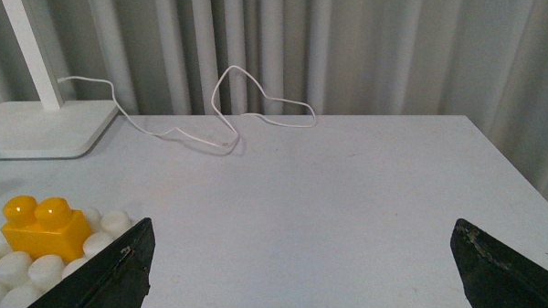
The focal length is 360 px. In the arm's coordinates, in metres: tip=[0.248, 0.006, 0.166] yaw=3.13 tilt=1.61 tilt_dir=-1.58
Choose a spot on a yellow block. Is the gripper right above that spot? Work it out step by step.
Yellow block: at (41, 228)
Going straight down, the gripper lands: below the image
Offset right in the image ≈ -0.197 m
Offset up in the image ≈ 0.151 m
Image right, in the arm's axes = (cos(yaw), sin(yaw)) = (cos(3.13), sin(3.13)) = (-1.000, 0.012)
Image up, in the arm's axes = (-sin(yaw), cos(yaw)) = (-0.012, -1.000)
Move = offset right × image right + offset up × image up = -0.197 × (-1.000, 0.012) + 0.151 × (-0.012, -1.000) = (0.195, -0.153) m
Goal = tip + move = (0.248, 0.006) + (0.195, -0.153) = (0.443, -0.147) m
Length of the move = √(0.195² + (-0.153)²) = 0.248 m
Lined up (within 0.02 m)? 0.248 ≥ 0.02, so no
